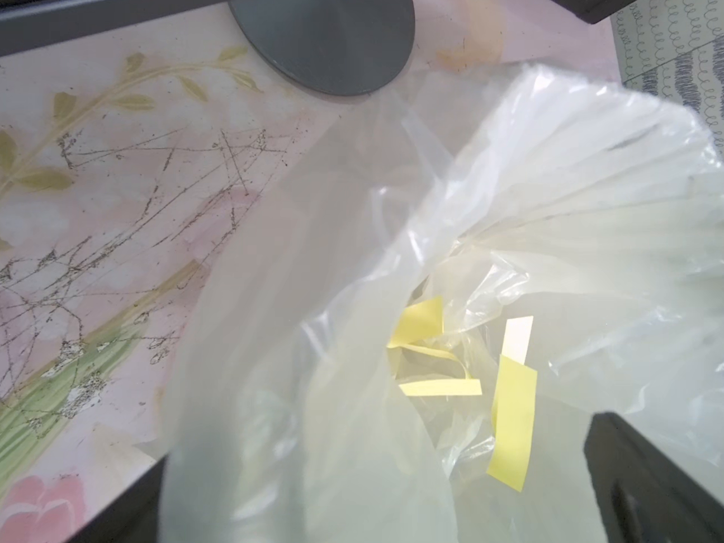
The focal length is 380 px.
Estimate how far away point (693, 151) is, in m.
0.147
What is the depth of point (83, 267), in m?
0.270
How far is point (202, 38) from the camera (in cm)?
32.5
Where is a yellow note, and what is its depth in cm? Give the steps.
Location: (516, 382)
Edge pixels: (492, 422), (532, 426)
Size in the image = √((532 − 492)² + (426 − 422)²) = 40 px
Actual size ≈ 2.4 cm
Distance = focal length × actual size ÷ size in the image = 380 × 2.4 ÷ 40 = 22.8 cm
